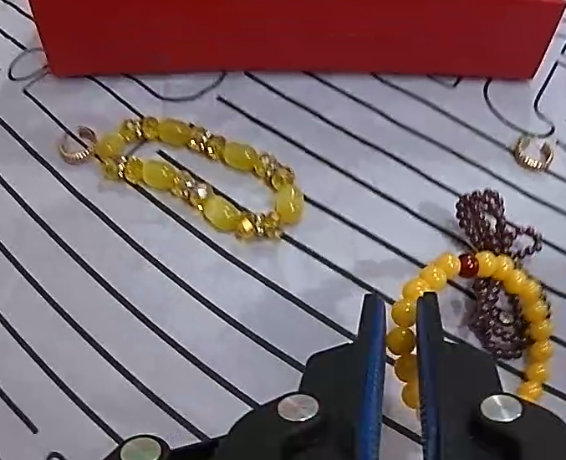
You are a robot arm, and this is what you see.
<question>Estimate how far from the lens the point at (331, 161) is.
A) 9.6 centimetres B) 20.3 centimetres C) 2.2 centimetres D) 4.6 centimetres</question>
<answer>B</answer>
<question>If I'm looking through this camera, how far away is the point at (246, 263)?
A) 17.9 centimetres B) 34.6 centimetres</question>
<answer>A</answer>
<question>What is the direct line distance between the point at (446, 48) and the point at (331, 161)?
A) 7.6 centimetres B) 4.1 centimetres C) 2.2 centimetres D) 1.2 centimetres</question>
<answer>A</answer>
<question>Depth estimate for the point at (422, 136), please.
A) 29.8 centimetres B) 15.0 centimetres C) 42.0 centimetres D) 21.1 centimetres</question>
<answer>D</answer>
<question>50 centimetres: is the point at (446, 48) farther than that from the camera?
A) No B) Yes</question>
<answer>A</answer>
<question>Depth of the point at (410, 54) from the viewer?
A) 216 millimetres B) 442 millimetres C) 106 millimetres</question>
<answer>A</answer>
